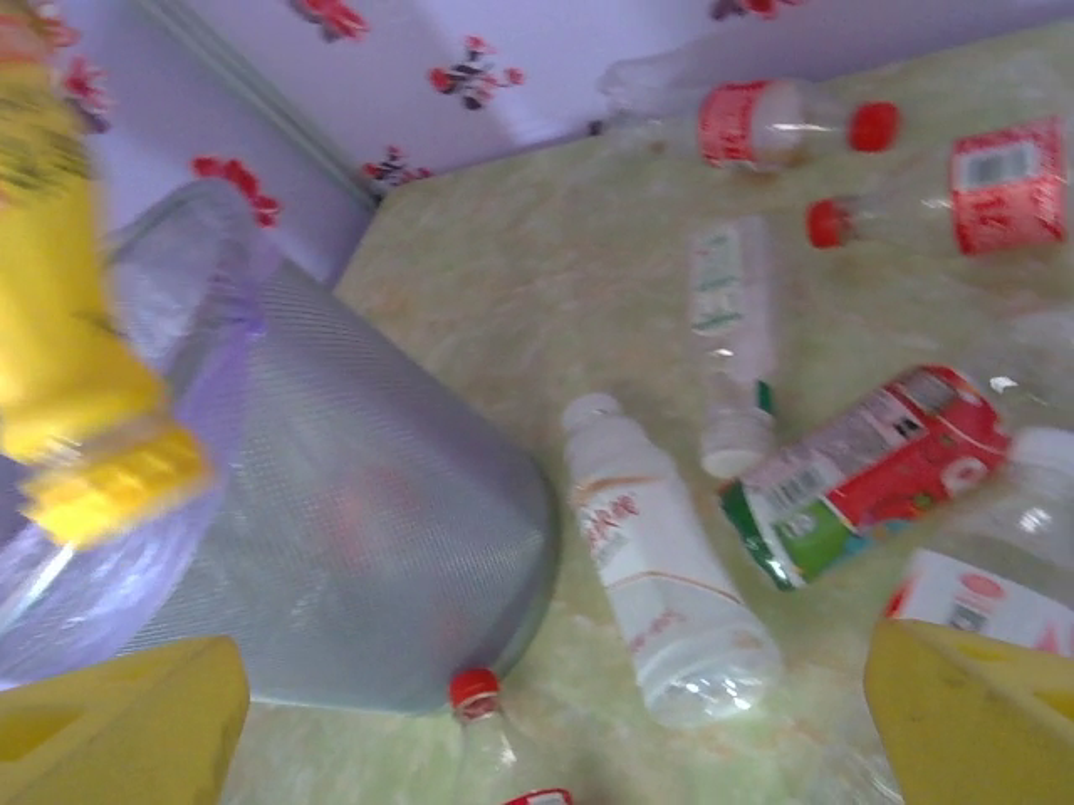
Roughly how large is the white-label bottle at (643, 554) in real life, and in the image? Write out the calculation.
Physical size ≈ 19.8 cm
Endpoints: (565, 412), (732, 715)
Apparent size = √((732 − 565)² + (715 − 412)²) = 346 px
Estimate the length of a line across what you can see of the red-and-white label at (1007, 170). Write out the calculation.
Physical size ≈ 5.9 cm
Endpoints: (1003, 129), (1015, 246)
Apparent size = √((1015 − 1003)² + (246 − 129)²) = 118 px
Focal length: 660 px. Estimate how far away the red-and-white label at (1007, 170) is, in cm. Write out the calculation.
Distance = focal length × physical size / apparent size = 660 × 5.9 / 118 = 33.0 cm
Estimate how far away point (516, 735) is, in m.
0.388
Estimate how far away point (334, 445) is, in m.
0.302
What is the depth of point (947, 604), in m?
0.249
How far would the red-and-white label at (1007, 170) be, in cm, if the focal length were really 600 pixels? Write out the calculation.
Distance = focal length × physical size / apparent size = 600 × 5.9 / 118 = 30.0 cm
